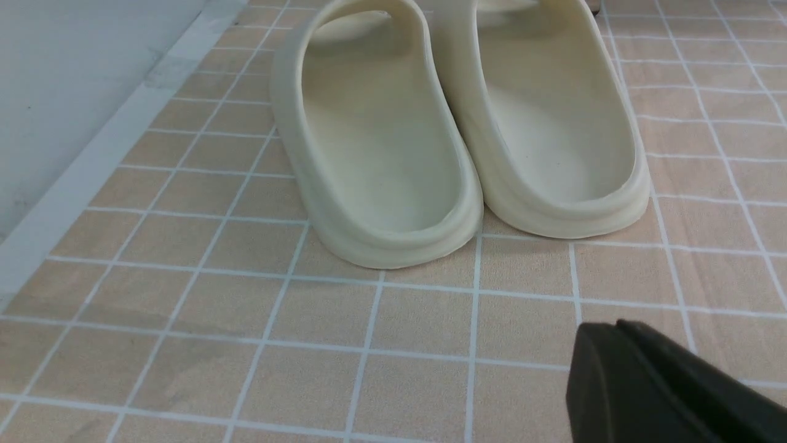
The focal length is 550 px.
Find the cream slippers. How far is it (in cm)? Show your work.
Location: (449, 125)
Edges: (285, 147), (621, 91)
Size in pixels = √((621 - 285)² + (147 - 91)²) = 341 px
Physical size ≈ 19.8 cm
Depth = focal length · physical size / size in pixels = 550 · 19.8 / 341 = 31.9 cm
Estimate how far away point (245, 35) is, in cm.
49.1
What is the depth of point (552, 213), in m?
0.280
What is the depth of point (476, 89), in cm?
32.9
